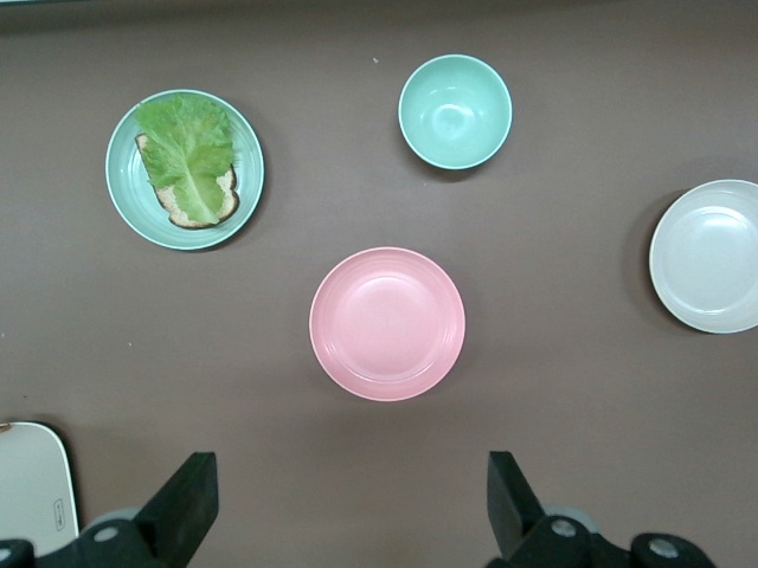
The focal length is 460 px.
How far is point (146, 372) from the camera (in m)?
0.610
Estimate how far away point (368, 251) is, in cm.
58.0
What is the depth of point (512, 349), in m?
0.607
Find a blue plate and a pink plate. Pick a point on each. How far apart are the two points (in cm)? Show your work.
Blue plate: pixel (133, 194), depth ≈ 58.7 cm
Pink plate: pixel (387, 318), depth ≈ 59.9 cm
Difference across the image ≈ 36.5 cm
Depth difference = 59.9 - 58.7 = 1.2 cm
Total distance = sqrt(difference across the image^2 + depth difference^2) = sqrt(36.5^2 + 1.2^2) = 36.5 cm
